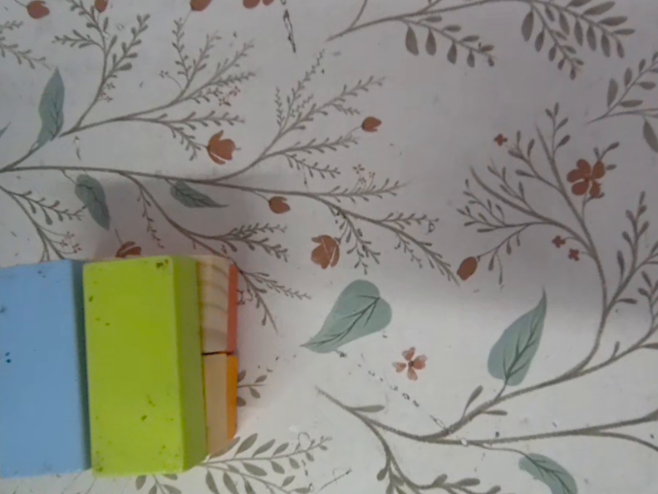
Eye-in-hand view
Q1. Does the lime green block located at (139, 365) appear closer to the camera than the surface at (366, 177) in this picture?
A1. yes

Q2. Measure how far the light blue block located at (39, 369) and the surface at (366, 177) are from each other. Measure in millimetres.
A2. 120

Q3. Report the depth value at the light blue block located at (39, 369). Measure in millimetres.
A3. 180

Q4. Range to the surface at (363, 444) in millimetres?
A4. 197

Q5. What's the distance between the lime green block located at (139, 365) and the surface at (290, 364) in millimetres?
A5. 55

